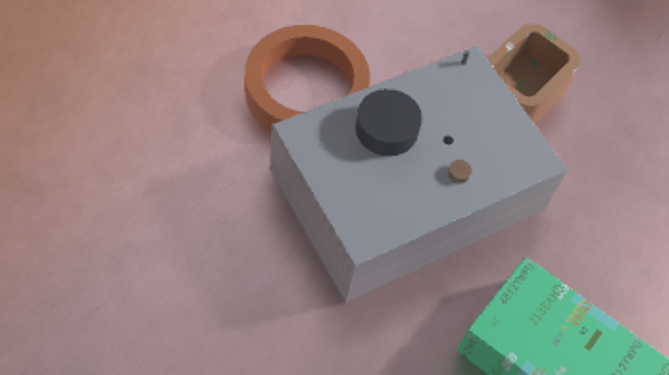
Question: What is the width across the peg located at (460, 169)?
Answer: around 1.6 centimetres

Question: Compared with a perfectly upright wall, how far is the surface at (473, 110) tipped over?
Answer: around 90°

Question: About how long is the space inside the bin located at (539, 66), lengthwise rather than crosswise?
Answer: around 6.2 centimetres

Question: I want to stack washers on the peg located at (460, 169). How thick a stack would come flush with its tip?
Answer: around 0.7 centimetres

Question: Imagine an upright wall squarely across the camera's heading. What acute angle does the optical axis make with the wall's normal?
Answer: around 59°

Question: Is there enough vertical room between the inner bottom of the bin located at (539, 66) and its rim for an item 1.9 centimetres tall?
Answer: yes

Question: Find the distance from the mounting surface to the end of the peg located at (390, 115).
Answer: around 1.8 centimetres

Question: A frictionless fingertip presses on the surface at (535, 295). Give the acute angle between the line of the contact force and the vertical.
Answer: around 0°

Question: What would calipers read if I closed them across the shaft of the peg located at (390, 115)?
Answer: around 4.7 centimetres

